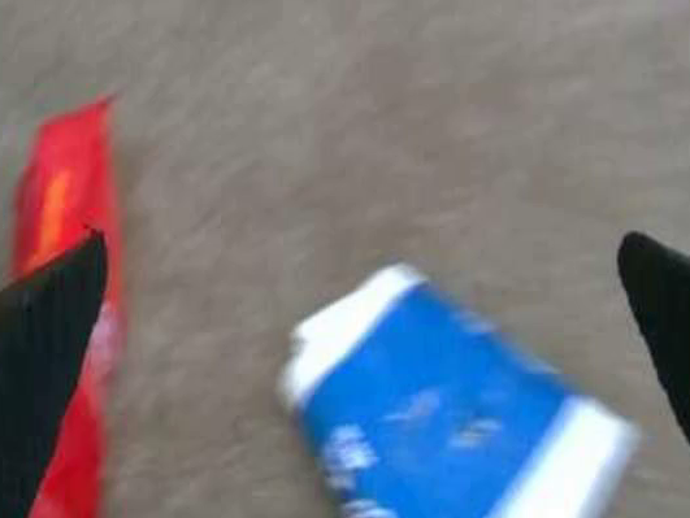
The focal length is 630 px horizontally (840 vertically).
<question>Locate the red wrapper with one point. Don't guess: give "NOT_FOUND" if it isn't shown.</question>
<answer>78,468</answer>
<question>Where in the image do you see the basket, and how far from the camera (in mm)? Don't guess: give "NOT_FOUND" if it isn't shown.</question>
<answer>NOT_FOUND</answer>
